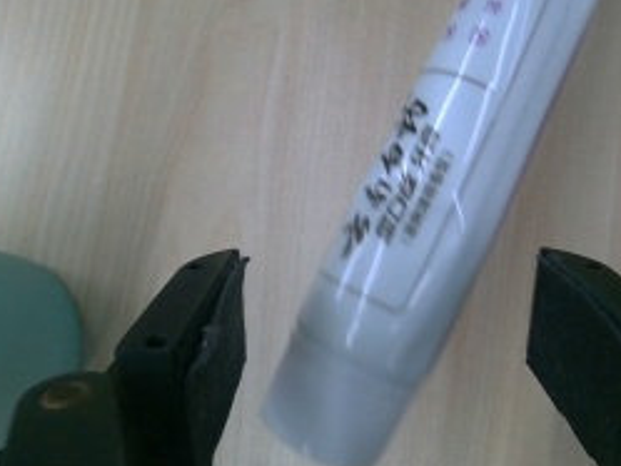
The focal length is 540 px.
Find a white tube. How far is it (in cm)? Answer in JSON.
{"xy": [392, 282], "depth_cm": 10.7}
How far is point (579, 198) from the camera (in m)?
0.178
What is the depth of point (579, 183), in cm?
17.8
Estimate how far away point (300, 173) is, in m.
0.196
